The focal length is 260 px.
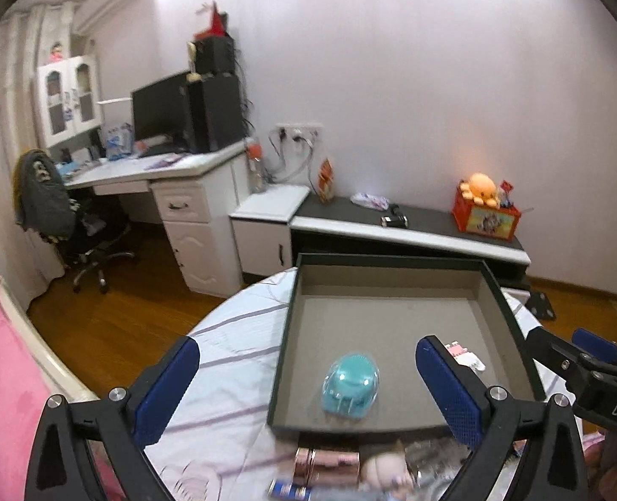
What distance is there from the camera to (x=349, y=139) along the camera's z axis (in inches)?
48.42

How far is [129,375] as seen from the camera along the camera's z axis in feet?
2.961

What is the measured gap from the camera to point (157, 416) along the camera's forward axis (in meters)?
0.062

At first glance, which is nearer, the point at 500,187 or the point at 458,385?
the point at 458,385

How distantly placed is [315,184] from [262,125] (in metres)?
0.442

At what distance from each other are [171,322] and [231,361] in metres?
1.128

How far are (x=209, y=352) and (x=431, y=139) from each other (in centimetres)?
129.4

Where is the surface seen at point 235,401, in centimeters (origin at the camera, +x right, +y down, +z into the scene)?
(-7.6, 15.7, 23.2)

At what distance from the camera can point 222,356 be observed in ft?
0.918

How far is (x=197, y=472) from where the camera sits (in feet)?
0.530

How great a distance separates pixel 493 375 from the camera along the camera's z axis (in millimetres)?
233

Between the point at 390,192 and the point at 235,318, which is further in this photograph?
the point at 390,192

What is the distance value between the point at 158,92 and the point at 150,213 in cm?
108.1

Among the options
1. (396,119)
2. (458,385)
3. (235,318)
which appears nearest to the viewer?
(458,385)

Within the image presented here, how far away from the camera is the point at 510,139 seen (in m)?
0.957

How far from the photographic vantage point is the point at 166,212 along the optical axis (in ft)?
3.528

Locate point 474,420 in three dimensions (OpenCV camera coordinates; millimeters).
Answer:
(50, 50, 54)

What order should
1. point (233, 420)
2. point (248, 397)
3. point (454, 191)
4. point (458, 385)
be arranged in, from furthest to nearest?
1. point (454, 191)
2. point (248, 397)
3. point (233, 420)
4. point (458, 385)

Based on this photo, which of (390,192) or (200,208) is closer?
(200,208)

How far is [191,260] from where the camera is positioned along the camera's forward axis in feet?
4.008

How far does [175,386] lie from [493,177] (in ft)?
4.982

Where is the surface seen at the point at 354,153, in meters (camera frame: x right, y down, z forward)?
(0.236, -0.496, 1.266)

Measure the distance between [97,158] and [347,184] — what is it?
6.723ft
